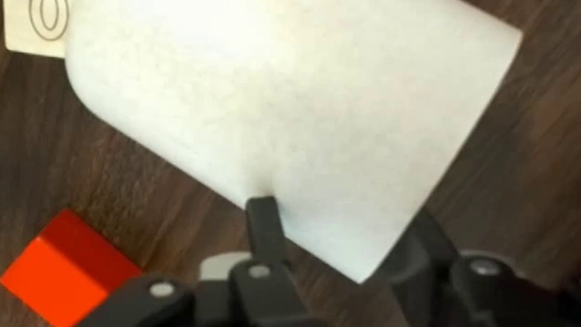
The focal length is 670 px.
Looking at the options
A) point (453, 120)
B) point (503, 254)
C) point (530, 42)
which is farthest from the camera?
point (503, 254)

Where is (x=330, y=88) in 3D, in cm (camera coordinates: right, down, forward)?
(0.8, -1.6, 14.6)

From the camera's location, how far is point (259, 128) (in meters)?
0.15

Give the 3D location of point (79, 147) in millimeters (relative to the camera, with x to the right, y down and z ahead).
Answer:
(-85, -7, 262)

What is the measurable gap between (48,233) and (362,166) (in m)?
0.15

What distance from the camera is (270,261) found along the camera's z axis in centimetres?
13.4

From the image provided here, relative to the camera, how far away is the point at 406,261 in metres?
0.16

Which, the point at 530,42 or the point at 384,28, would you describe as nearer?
the point at 384,28

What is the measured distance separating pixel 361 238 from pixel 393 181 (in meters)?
0.02

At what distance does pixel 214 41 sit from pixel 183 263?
149 mm

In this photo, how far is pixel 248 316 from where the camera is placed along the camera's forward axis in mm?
110

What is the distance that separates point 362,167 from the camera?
14.9cm

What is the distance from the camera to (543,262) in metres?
0.26

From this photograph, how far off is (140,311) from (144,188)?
159 mm

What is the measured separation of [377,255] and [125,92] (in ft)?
0.24

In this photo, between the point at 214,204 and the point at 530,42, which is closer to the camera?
the point at 530,42

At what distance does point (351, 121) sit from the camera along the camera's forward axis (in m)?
0.15

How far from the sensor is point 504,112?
241mm

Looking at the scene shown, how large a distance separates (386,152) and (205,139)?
1.68 inches

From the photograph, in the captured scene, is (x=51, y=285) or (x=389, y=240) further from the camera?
(x=51, y=285)

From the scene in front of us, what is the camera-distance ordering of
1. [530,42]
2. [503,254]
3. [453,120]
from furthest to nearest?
[503,254], [530,42], [453,120]

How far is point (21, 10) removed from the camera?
21.3cm

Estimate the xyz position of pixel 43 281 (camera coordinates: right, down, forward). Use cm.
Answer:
(-9.6, 4.6, 25.0)
